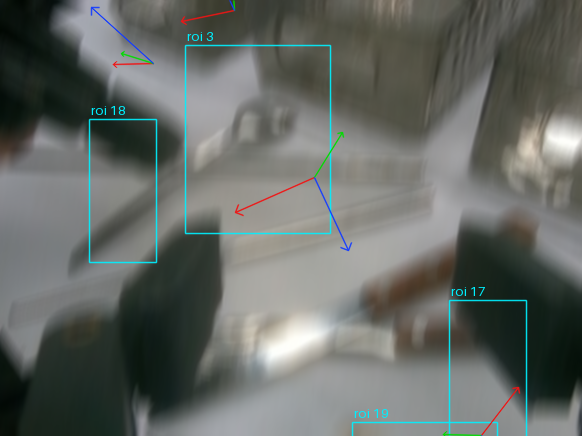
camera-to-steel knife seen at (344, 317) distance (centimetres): 18.3
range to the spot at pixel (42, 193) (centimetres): 27.8
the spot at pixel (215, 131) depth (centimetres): 29.9
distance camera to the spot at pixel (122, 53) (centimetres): 39.7
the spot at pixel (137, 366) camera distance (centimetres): 6.8
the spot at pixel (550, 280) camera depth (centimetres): 7.0
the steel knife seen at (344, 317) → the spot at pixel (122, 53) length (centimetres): 35.7
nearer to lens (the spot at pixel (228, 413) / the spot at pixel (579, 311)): spot at pixel (579, 311)
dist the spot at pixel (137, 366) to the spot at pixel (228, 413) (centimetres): 11.8
